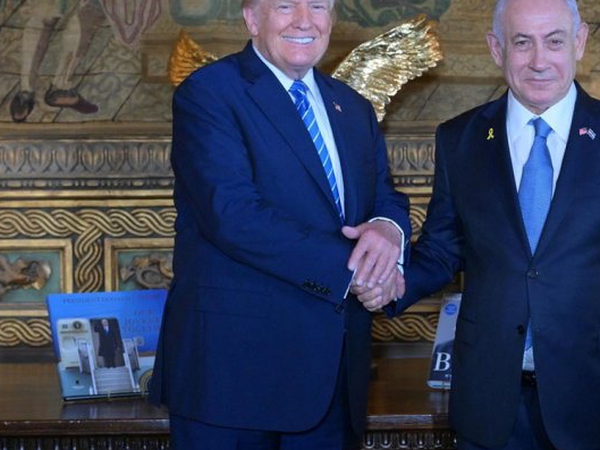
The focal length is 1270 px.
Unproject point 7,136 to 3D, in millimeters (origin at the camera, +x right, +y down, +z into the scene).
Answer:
(-1068, -323, 4685)

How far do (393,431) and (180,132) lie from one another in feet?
4.12

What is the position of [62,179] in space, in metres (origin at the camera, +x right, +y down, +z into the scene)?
(-0.87, -0.17, 4.69)

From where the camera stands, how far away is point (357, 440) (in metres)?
3.10

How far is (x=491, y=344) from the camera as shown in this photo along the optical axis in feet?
9.54

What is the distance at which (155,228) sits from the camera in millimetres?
4757

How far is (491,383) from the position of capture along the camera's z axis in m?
2.88

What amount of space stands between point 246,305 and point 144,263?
1.92 meters

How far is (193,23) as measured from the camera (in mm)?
4688

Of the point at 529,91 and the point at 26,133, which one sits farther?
the point at 26,133

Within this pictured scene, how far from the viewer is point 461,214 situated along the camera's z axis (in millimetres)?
3084

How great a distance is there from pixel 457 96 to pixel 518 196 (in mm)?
1815

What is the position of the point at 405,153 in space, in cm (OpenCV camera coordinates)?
(39, -27, 470)

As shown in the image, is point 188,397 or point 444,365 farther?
point 444,365

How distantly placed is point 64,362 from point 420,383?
1.16 meters

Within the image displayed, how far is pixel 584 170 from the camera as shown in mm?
2887

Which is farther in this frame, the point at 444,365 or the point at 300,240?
the point at 444,365

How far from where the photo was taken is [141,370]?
408 centimetres

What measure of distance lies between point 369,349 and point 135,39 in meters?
2.02

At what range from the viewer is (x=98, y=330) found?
4.05 meters

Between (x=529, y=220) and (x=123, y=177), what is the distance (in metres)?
2.12
